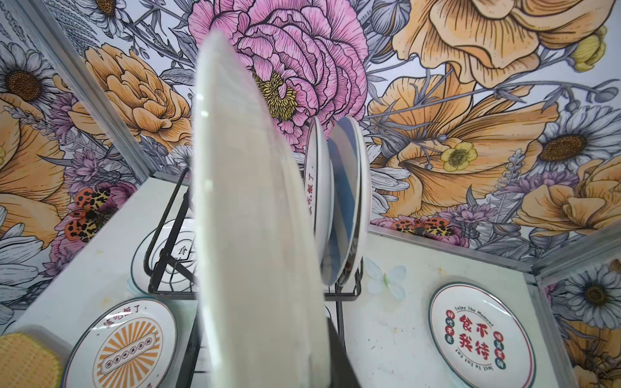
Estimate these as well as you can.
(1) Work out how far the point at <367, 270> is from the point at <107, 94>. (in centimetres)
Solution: 78.8cm
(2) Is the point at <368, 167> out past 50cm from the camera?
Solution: Nope
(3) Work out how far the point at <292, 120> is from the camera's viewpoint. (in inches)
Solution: 18.4in
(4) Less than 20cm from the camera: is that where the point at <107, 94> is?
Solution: Nope
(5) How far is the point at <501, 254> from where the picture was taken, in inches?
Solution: 23.0in
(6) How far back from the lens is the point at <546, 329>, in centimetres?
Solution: 48.5cm
